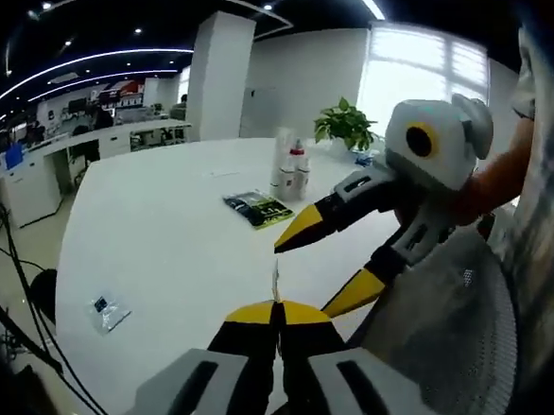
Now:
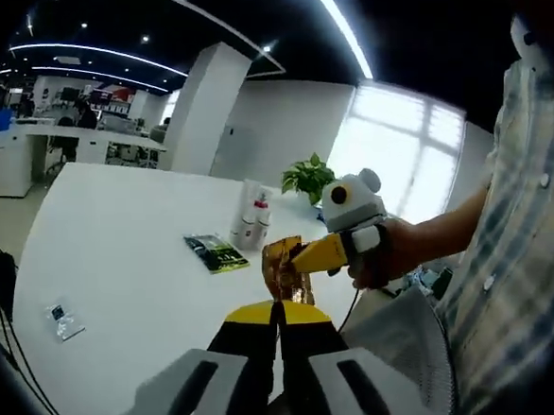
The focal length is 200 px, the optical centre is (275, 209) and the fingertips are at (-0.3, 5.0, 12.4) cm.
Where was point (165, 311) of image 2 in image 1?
[211, 276]
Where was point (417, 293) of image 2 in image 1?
[474, 235]
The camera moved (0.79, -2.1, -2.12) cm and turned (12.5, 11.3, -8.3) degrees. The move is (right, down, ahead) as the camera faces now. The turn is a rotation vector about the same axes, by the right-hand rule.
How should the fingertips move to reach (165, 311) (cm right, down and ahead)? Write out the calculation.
Match in image 1: (211, 276)
Lens distortion: too large to triangulate
Depth ≈ 23.6 cm
Right of the camera ≈ -16.3 cm
Down from the camera ≈ 15.2 cm
Offset = (right, down, depth) - fingertips = (-16.3, 15.2, 23.6) - (-0.3, 5.0, 12.4) = (-16.0, 10.2, 11.2) cm
Would the fingertips close on that exact spot? no
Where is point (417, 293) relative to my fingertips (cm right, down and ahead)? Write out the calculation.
Match in image 1: (474, 235)
Lens distortion: too large to triangulate
Depth ≈ 23.0 cm
Right of the camera ≈ 21.8 cm
Down from the camera ≈ 13.0 cm
Offset = (right, down, depth) - fingertips = (21.8, 13.0, 23.0) - (-0.3, 5.0, 12.4) = (22.1, 8.0, 10.6) cm
Would the fingertips close on that exact spot? no
